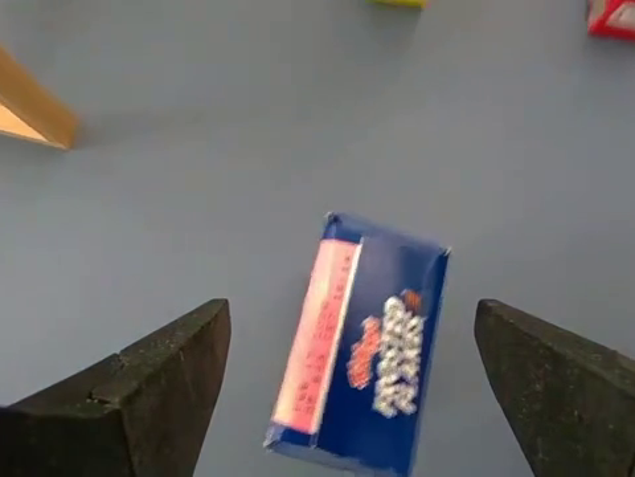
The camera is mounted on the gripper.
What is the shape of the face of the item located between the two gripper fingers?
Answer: Rectangular
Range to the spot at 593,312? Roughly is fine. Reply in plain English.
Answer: The depth is 27 cm.
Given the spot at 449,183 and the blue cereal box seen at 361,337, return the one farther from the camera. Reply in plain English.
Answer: The spot at 449,183 is more distant.
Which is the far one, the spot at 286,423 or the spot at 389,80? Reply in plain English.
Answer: That's the spot at 389,80.
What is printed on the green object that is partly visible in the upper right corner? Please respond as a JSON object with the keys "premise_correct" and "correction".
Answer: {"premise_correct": false, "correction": "The object partly visible in the upper right corner is red, not green, and its printing cannot be read clearly."}
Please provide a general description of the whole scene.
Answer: A dark blue box with a pink panel and pictures of small white and reddish pieces lies on a plain grey surface between two dark gripper fingers. Parts of other objects are visible at the edges: an orange-brown item at the upper left, a yellow item at the top and a red item in the upper right corner.
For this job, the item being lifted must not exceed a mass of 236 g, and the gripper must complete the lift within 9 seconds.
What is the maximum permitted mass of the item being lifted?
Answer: 236 g
